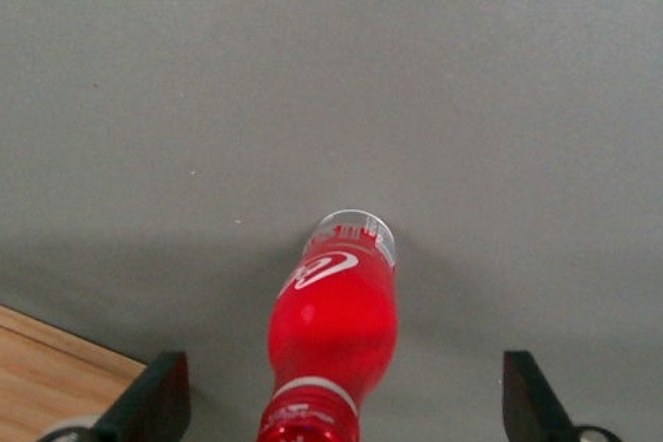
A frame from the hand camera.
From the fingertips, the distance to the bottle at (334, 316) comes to 4cm.
